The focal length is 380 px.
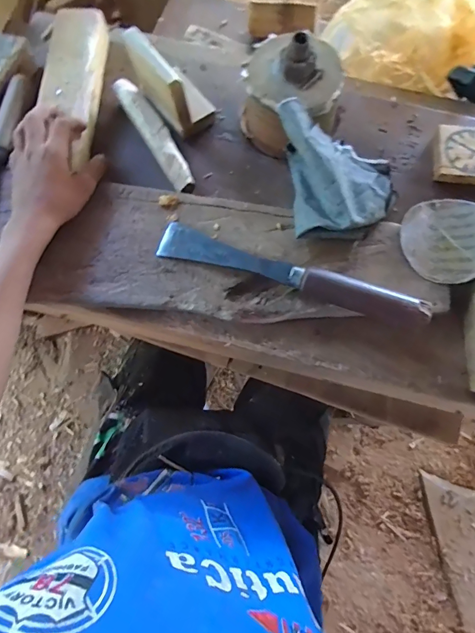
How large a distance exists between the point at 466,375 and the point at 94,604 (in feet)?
1.191

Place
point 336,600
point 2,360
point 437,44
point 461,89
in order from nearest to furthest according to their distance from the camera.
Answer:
point 2,360 → point 461,89 → point 437,44 → point 336,600

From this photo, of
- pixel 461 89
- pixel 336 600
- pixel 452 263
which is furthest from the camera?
pixel 336 600

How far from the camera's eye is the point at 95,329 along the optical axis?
1167 millimetres

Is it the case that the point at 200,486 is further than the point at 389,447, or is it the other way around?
the point at 389,447

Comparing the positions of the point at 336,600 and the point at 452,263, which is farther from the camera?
the point at 336,600

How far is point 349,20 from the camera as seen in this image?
0.511 m

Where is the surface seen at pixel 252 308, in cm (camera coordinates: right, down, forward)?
(1.5, -0.8, 37.7)

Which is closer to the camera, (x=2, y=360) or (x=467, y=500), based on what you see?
(x=2, y=360)

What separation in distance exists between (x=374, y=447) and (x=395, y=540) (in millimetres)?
238

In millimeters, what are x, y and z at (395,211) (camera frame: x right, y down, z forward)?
(180, -120, 432)

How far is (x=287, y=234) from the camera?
0.396 m

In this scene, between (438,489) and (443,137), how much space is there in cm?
94.6

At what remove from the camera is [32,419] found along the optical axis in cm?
113.7

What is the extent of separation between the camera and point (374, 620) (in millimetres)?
965

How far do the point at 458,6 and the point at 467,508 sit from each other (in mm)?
1101

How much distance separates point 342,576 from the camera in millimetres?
992

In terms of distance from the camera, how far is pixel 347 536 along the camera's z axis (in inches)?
40.06

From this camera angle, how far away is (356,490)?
1048 millimetres

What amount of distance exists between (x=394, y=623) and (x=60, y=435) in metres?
1.005

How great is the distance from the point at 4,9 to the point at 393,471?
1.242m

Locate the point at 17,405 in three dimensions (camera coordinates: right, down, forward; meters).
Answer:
(-0.658, 0.267, 1.149)

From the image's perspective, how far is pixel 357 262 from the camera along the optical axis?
38.8 centimetres
